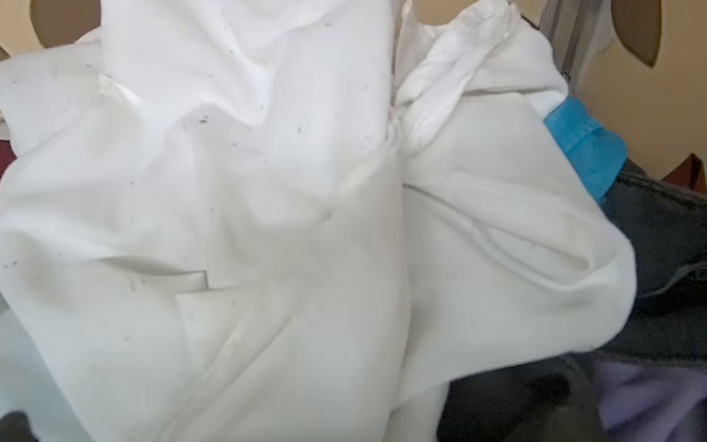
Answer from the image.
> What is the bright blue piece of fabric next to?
It is next to the white cloth, at its right edge.
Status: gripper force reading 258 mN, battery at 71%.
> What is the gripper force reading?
258 mN
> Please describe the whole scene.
A large, creased white cloth with small dark specks fills most of the view. To its right are a bit of bright blue fabric, some dark fabric and a purple piece lower down. A tan surface with brown shapes is visible behind the pile.
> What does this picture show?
It shows a heap of fabric items, with a large white one covered in small dark specks lying across the front.
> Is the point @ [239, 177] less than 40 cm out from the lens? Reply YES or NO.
YES
